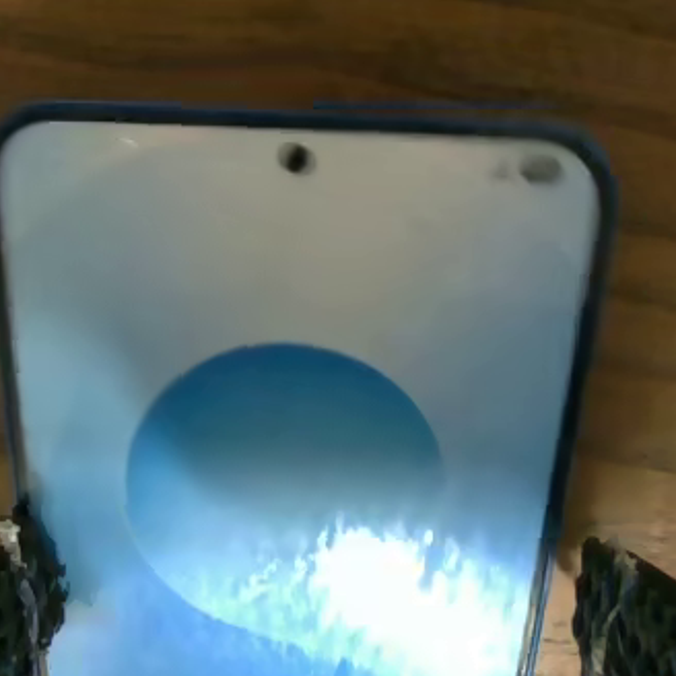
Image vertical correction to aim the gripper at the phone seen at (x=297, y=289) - up
